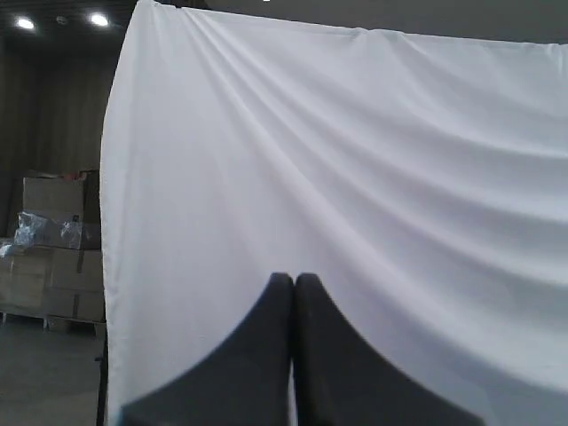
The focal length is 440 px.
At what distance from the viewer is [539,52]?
1.172 m

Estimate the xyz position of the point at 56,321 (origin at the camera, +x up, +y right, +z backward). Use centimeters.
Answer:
(-122.3, -219.8, -428.5)

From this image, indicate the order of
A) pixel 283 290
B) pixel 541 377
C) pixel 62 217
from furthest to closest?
1. pixel 62 217
2. pixel 541 377
3. pixel 283 290

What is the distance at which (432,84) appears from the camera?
1201 millimetres

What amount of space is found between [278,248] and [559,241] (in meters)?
0.728

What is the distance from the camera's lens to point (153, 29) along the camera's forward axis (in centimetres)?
123.3

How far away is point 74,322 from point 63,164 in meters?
1.735

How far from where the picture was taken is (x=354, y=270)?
1177 mm

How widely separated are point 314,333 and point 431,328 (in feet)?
3.847

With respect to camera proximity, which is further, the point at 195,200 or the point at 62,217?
the point at 62,217

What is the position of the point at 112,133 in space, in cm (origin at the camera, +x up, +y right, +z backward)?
(17.3, -47.6, -122.6)

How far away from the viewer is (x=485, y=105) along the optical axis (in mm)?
1180

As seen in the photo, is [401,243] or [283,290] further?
[401,243]

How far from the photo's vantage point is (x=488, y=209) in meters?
1.164

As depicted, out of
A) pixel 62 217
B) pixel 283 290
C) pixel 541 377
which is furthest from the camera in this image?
pixel 62 217

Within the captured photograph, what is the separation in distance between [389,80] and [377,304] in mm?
611

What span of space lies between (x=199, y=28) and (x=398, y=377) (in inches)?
51.51

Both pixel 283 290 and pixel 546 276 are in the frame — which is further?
pixel 546 276

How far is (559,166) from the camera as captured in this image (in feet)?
3.705

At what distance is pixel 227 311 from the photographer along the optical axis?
1.232m

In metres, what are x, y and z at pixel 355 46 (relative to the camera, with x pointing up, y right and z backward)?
(0.422, 0.205, -1.244)

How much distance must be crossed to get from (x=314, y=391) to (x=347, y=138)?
3.803 feet

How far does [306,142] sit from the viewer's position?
1.212 metres
